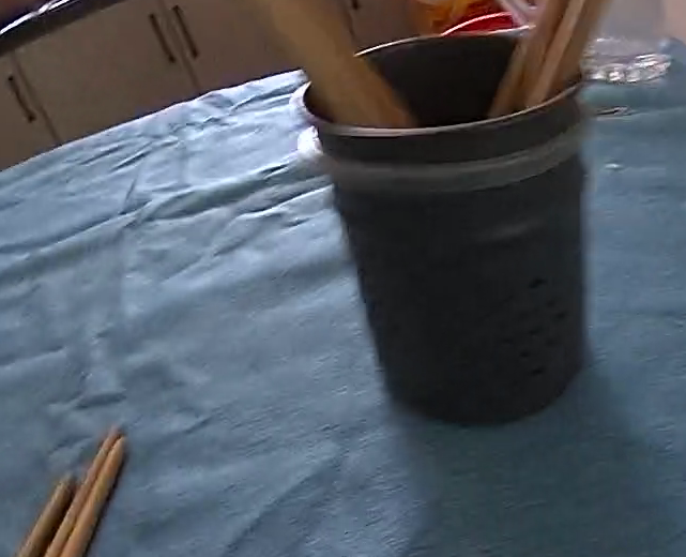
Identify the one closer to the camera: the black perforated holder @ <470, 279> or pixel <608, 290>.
black perforated holder @ <470, 279>

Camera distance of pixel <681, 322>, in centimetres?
22

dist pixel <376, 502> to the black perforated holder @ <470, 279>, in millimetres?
71

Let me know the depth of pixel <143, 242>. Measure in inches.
14

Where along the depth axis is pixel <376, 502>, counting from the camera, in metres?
0.18

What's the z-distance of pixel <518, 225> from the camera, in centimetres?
16

